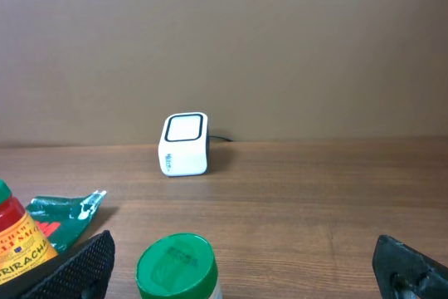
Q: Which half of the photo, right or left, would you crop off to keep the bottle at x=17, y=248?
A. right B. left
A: A
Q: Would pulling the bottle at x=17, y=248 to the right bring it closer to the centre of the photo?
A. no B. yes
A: B
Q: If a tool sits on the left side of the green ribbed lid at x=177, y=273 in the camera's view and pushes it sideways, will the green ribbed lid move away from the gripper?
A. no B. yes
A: A
